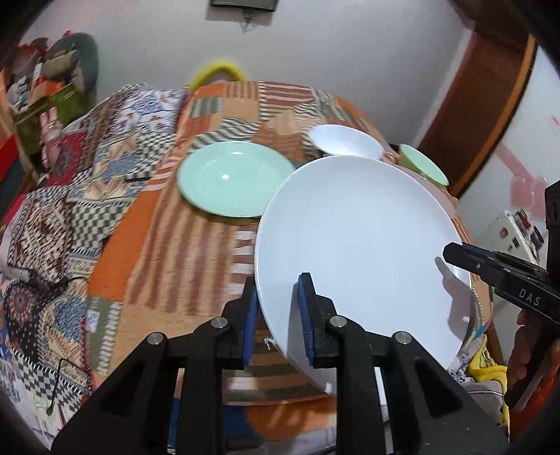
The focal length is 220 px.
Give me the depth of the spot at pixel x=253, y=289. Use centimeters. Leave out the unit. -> 10.4
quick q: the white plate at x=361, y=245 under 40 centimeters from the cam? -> Yes.
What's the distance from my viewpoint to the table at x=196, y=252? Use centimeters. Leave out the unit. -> 23.1
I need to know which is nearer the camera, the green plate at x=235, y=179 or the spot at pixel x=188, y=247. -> spot at pixel x=188, y=247
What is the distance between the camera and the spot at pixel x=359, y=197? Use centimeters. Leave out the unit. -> 16.6
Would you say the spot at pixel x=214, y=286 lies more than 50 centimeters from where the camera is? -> No.
